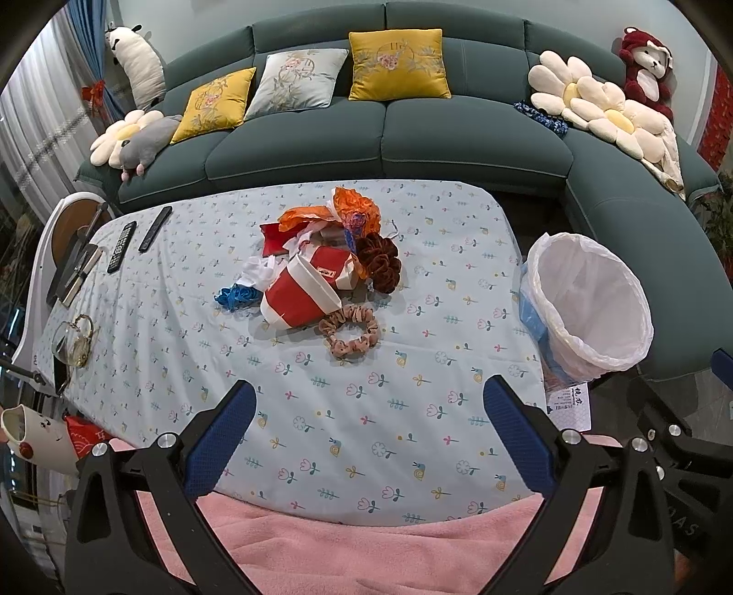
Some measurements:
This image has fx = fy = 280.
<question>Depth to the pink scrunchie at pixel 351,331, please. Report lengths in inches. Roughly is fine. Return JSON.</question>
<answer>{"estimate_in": 15}</answer>
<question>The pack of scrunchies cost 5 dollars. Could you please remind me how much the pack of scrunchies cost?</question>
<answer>The pack of scrunchies cost 5 dollars.</answer>
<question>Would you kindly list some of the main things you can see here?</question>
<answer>I can see a green sofa with cushions and plush toys, a table with a patterned cloth, crumpled wrappers, scrunchies, remote controls and a lined bin.</answer>
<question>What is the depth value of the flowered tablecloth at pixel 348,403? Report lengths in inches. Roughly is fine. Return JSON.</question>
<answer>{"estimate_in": 12}</answer>
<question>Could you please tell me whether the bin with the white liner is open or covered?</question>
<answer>Open at the top</answer>
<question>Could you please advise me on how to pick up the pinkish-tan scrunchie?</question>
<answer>Pinch the soft fabric ring gently from above and lift it straight up, keeping clear of the nearby wrappers.</answer>
